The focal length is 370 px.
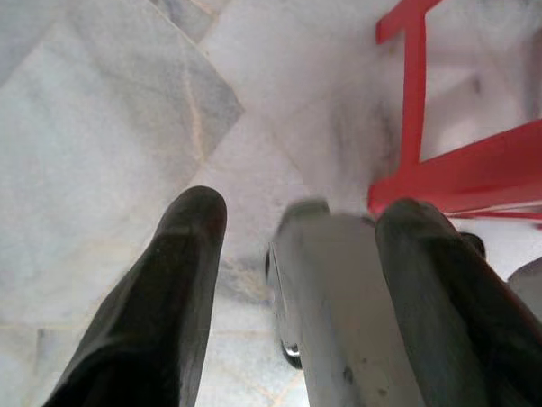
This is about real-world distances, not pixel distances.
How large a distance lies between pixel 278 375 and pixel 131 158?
1.382 ft

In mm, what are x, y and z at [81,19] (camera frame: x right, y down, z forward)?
(-306, -298, 590)

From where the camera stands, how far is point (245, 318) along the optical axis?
58.8cm

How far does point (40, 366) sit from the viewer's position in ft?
1.917

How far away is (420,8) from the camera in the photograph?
1.547ft

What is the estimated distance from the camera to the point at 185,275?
64 mm

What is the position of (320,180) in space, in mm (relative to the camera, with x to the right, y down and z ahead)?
(81, -37, 595)

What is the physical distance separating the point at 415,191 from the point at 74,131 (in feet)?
1.717

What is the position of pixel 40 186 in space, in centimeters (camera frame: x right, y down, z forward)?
(-36.6, -2.7, 58.6)

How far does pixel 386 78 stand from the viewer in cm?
60.0

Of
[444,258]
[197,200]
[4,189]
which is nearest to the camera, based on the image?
[444,258]

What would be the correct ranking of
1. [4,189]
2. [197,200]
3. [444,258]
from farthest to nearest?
[4,189] > [197,200] > [444,258]

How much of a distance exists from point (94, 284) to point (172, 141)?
0.852 ft

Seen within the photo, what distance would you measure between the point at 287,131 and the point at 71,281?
1.379ft

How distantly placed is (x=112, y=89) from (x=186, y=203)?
580 mm

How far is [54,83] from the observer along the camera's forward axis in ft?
1.929

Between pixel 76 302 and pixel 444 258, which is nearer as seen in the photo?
pixel 444 258

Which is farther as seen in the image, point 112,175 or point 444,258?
point 112,175

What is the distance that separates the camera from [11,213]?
0.585 metres

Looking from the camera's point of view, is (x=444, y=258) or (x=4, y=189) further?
(x=4, y=189)

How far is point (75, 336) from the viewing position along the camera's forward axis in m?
0.586

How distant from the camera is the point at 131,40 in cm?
59.1

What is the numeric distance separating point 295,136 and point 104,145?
1.007 ft
